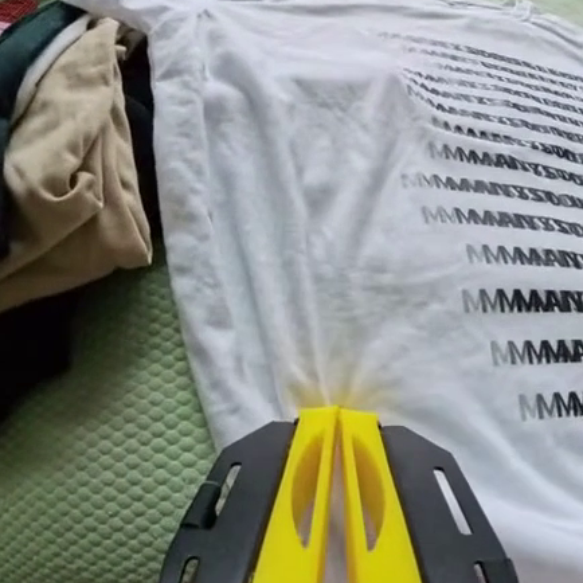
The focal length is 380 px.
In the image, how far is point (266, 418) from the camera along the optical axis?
15.6 centimetres

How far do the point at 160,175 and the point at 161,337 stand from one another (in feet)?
0.28

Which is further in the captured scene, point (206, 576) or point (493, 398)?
point (493, 398)

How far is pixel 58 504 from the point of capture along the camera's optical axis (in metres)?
0.15

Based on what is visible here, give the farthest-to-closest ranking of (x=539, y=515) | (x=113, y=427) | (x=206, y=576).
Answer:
1. (x=113, y=427)
2. (x=539, y=515)
3. (x=206, y=576)

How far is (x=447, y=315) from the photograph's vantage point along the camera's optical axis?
178mm

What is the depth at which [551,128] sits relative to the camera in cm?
26.9

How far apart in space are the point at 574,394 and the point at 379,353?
10.5 cm

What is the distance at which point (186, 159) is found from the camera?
203mm

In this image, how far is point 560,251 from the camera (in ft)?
0.64

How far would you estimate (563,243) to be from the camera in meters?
0.20

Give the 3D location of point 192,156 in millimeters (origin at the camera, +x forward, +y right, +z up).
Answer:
(204, -53, 75)

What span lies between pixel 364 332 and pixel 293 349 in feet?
0.11

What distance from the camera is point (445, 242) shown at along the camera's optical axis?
0.20 m

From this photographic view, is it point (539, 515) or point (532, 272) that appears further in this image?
point (532, 272)

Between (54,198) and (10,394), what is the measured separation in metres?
0.11

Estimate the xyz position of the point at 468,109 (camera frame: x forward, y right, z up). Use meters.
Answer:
(0.270, 0.127, 0.152)

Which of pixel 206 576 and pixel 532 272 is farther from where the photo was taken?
pixel 532 272

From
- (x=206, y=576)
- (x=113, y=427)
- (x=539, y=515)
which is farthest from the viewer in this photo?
(x=113, y=427)

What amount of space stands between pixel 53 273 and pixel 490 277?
0.22m

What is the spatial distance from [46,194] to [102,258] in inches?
1.63

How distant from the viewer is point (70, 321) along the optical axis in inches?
7.73

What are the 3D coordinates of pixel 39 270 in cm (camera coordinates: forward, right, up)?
(16.0, -11.6, 1.9)
